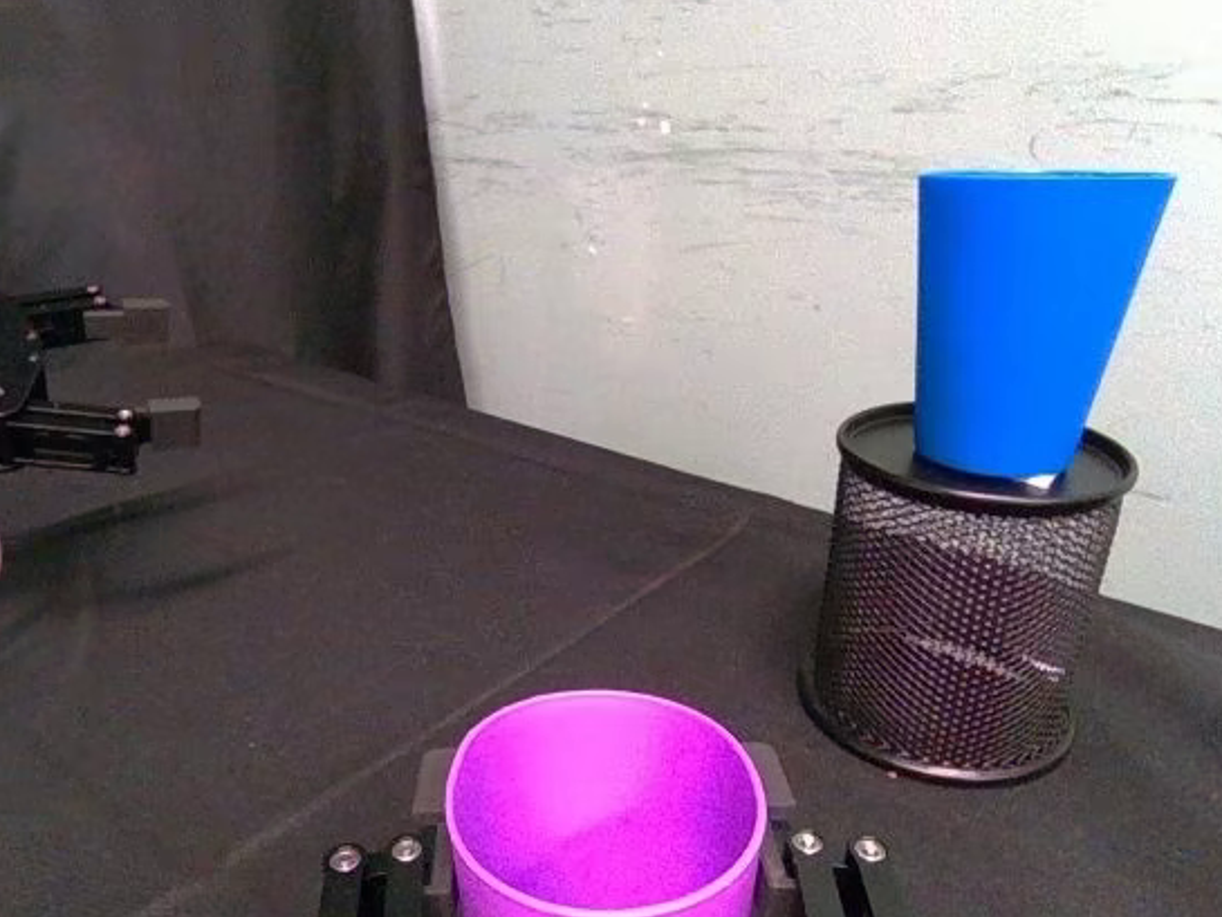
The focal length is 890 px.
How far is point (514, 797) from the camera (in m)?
0.165
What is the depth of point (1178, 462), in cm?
57.3
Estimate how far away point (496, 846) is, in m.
0.164
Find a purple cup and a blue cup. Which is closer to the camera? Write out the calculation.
Purple cup: pixel (604, 810), depth ≈ 16.9 cm
Blue cup: pixel (1032, 256), depth ≈ 22.4 cm
Compare the depths: 16.9 < 22.4
Answer: purple cup
